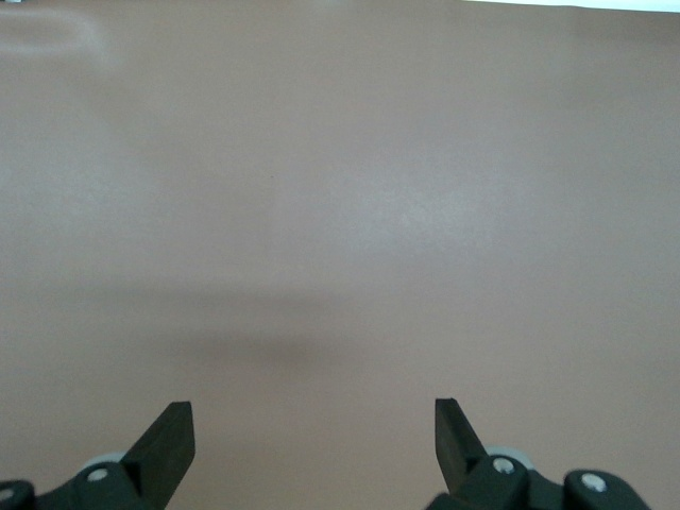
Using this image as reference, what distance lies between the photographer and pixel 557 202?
61.4 cm

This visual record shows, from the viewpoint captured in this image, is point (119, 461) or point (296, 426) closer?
point (119, 461)

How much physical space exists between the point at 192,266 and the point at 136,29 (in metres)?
0.374

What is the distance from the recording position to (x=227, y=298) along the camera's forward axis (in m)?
0.627

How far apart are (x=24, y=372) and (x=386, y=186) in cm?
62.9

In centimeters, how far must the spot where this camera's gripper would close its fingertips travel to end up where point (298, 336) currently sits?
47.0

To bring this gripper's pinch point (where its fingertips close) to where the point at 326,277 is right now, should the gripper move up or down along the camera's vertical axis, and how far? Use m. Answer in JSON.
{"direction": "up", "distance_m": 0.028}

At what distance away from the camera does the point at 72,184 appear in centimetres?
63.0

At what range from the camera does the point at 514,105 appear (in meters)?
0.613

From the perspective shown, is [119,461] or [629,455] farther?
[629,455]

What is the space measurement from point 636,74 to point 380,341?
1.814 ft

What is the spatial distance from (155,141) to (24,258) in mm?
274

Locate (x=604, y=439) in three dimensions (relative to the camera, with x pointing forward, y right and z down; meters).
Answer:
(0.618, 0.397, 0.277)

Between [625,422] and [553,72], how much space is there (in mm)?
539

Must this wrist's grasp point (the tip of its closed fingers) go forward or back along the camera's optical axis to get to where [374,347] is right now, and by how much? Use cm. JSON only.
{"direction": "forward", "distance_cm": 46.0}

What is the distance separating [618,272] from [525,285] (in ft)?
0.465

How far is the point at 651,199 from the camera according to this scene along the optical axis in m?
0.610

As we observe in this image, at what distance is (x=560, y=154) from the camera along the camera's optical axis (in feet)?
2.009

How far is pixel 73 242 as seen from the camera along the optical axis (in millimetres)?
631

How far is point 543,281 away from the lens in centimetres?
61.6

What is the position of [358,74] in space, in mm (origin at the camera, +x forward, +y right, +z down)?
(618, 24, -274)

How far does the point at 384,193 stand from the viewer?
0.620 metres

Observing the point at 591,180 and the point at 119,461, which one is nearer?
the point at 119,461

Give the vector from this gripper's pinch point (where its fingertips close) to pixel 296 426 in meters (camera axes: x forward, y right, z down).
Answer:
(0.463, -0.059, 0.200)

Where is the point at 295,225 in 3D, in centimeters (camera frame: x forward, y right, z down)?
(62.3, -7.1, -4.7)
